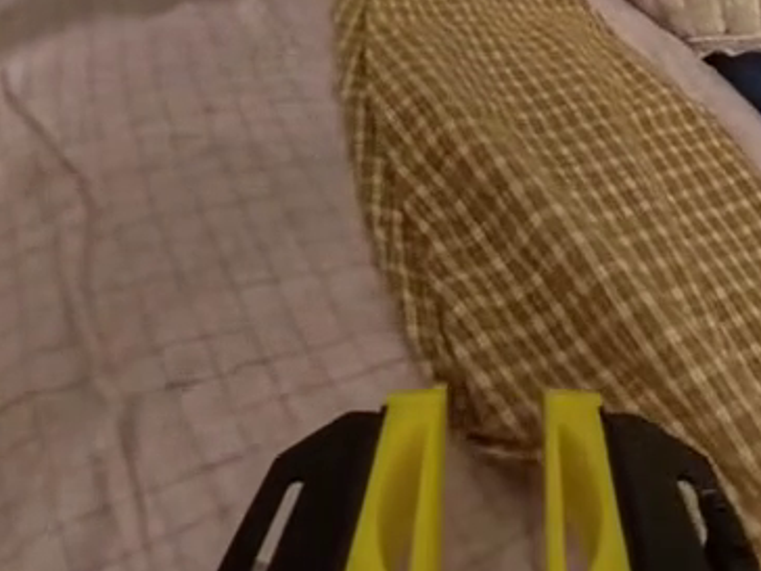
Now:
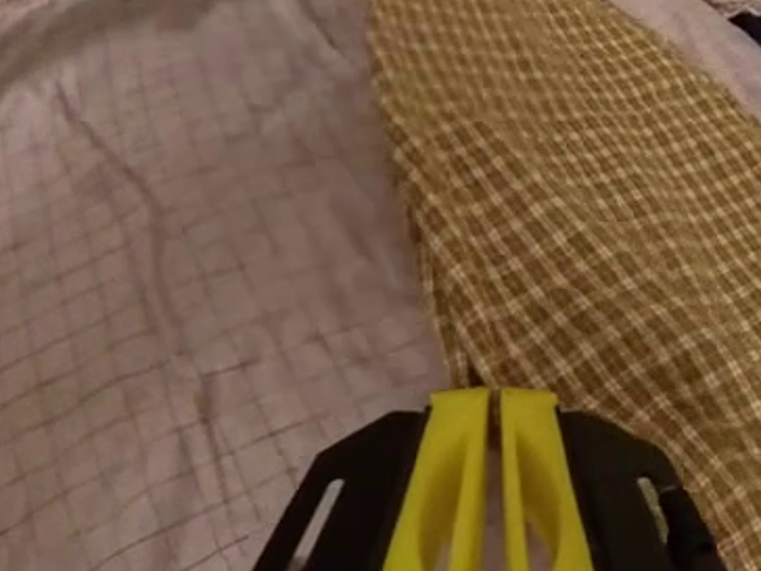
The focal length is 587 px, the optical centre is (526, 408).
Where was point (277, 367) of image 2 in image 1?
[213, 391]
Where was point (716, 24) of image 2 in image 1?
[690, 62]
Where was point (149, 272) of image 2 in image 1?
[76, 276]
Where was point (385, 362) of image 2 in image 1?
[335, 391]
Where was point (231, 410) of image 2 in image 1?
[155, 440]
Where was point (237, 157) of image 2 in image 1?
[185, 158]
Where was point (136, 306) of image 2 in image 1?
[59, 313]
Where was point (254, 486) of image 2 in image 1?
[178, 529]
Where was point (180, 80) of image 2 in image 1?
[132, 74]
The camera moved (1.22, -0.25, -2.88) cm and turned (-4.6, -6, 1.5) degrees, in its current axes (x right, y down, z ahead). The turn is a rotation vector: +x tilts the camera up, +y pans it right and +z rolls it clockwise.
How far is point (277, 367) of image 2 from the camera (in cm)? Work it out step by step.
Match in image 1: (213, 391)
Lens distortion: too large to triangulate
Depth ≈ 24.3 cm
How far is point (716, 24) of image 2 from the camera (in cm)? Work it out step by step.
Match in image 1: (690, 62)
Lens distortion: too large to triangulate
Depth ≈ 43.4 cm
